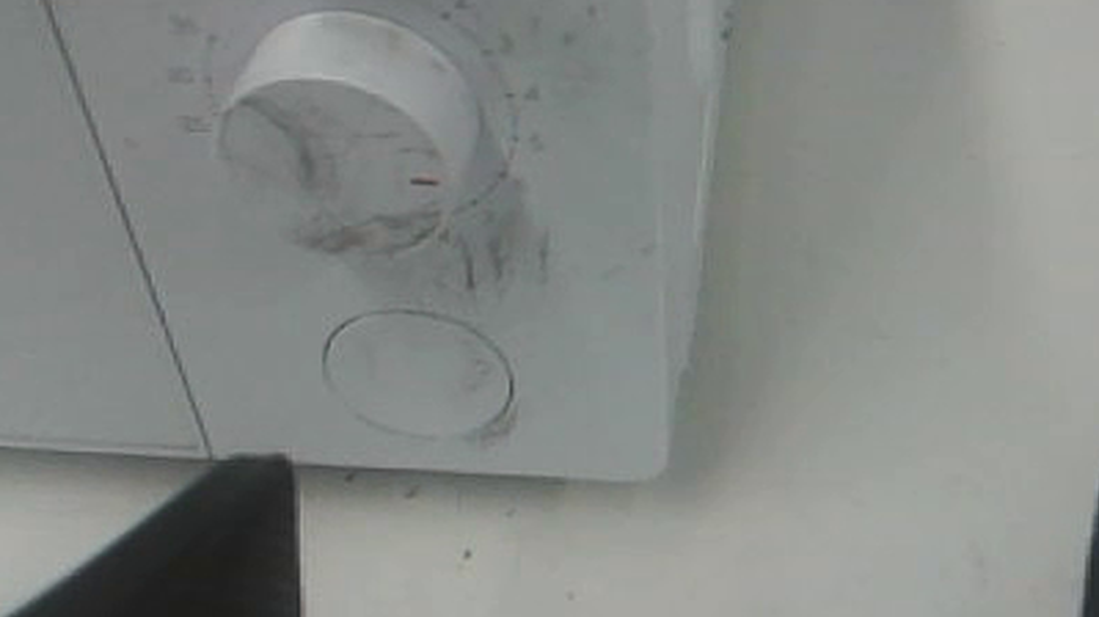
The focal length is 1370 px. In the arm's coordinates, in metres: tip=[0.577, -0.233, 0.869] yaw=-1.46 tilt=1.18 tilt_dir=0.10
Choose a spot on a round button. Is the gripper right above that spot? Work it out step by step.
Round button: at (417, 373)
Going straight down, the gripper lands: below the image
Offset right in the image ≈ -0.048 m
Offset up in the image ≈ 0.100 m
Image right, in the arm's axes = (cos(yaw), sin(yaw)) = (cos(-1.46), sin(-1.46)) = (0.111, -0.994)
Image up, in the arm's axes = (-sin(yaw), cos(yaw)) = (0.994, 0.111)
Move = offset right · image right + offset up · image up = -0.048 · (0.111, -0.994) + 0.100 · (0.994, 0.111) = (0.094, 0.059) m
Goal = tip + move = (0.577, -0.233) + (0.094, 0.059) = (0.671, -0.174) m
Length of the move = √(0.094² + 0.059²) = 0.111 m
Lined up (within 0.02 m)? 0.111 ≥ 0.02, so no
